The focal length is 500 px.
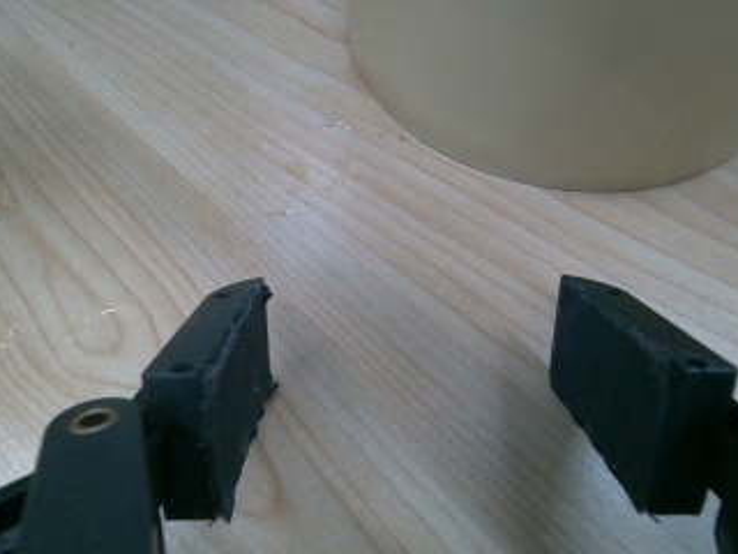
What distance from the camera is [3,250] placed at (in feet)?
0.406

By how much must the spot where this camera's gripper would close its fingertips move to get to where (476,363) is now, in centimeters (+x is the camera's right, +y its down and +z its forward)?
(1.5, 1.2, -0.3)

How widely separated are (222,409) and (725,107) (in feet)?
0.415

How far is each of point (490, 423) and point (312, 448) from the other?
3.6cm

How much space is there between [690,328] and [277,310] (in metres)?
0.094

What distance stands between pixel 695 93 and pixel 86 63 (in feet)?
0.571

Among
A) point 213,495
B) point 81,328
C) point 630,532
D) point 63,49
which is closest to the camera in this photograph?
point 213,495

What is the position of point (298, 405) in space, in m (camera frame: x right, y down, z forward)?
(-0.015, 0.027, 0.104)

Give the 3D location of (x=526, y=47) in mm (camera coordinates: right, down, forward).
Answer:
(34, -49, 106)

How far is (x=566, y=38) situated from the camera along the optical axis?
0.101 metres

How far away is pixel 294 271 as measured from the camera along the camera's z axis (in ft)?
0.398

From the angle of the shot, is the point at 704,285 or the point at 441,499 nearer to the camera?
the point at 441,499

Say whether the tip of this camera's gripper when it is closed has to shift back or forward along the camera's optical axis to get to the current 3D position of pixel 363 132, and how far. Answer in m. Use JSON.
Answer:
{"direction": "forward", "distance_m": 0.033}

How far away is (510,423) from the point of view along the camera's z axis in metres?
0.102

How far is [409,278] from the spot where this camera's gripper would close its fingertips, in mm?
10

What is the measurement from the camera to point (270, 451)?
10.0cm

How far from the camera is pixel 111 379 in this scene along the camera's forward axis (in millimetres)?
107

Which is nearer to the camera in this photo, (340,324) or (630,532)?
(630,532)

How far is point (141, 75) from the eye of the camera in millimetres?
159

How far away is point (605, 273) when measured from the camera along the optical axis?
4.75 inches

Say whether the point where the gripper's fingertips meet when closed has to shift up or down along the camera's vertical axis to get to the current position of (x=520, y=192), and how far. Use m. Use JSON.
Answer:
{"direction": "up", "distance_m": 0.029}

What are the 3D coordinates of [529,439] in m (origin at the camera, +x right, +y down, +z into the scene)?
(0.032, 0.033, 0.101)

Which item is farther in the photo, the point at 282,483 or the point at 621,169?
the point at 621,169

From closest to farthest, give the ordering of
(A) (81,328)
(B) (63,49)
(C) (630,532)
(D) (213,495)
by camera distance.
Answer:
1. (D) (213,495)
2. (C) (630,532)
3. (A) (81,328)
4. (B) (63,49)

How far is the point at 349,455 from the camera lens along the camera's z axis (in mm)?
99

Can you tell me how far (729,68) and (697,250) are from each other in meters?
0.042

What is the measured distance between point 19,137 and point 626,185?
170mm
